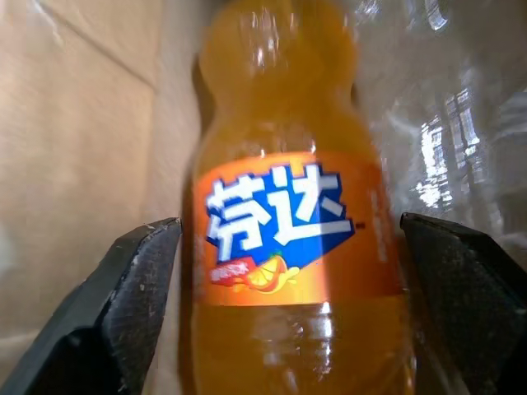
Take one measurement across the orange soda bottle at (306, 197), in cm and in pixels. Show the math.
Actual span ≈ 5.5 cm
Edges: (193, 197), (384, 197)
Span in pixels = 384 − 193 = 191 px
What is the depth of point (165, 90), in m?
0.121
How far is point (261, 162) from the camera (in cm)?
8.8
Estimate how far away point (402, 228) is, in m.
0.103
